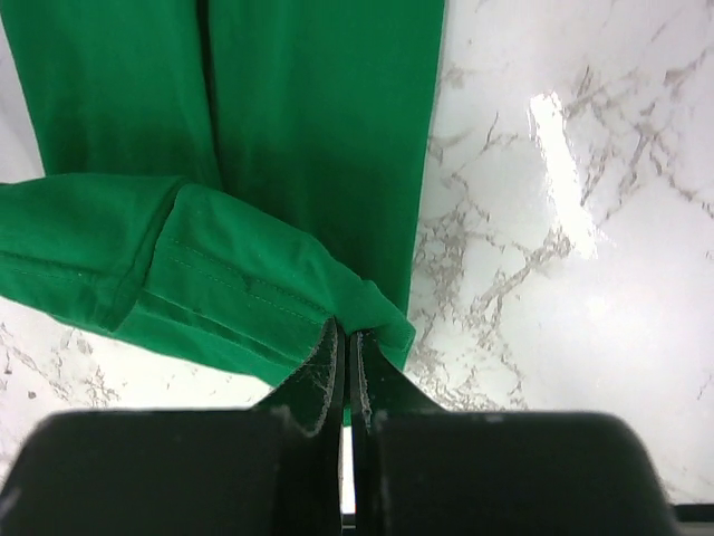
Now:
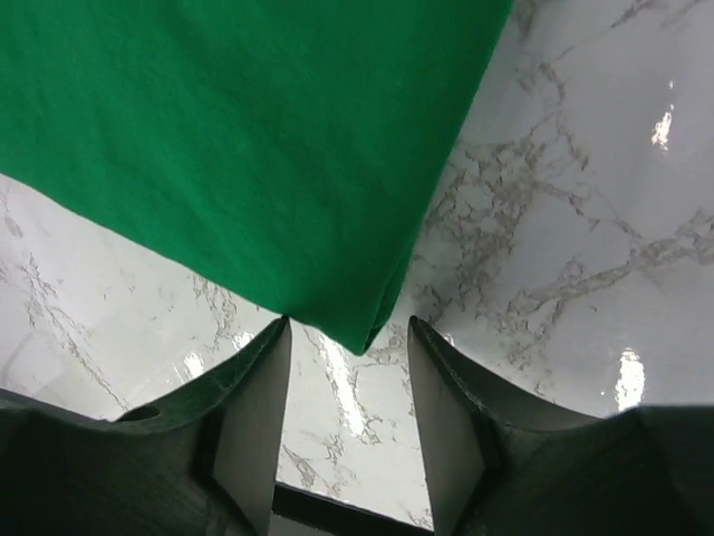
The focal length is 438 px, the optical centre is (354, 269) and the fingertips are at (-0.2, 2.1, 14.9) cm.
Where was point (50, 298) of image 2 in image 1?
[112, 402]
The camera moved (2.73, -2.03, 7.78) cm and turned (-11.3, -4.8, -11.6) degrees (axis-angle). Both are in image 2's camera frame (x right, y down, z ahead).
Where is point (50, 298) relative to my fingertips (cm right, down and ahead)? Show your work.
Match in image 1: (112, 402)
Lens distortion: small
Without the rotation = (112, 402) rotated by (11.3, 4.8, 11.6) degrees = (152, 265)
Shift in x = 152 - 50 = 102 px
Pixels from centre = 152 - 354 = -202 px
Depth = (focal length · move right - pixels from centre · move ahead) / shift = (438 · 2.73 - (-202) · 7.78) / 102 = (1195.74 - (-1571.56)) / 102 = 2767.3 / 102 = 27.1 cm
Right of the camera ≈ -19.1 cm
Down from the camera ≈ 1.9 cm
Offset = (right, down, depth) - fingertips = (-19.1, 1.9, 27.1) - (-0.2, 2.1, 14.9) = (-18.9, -0.2, 12.2) cm
Between the fingers? no
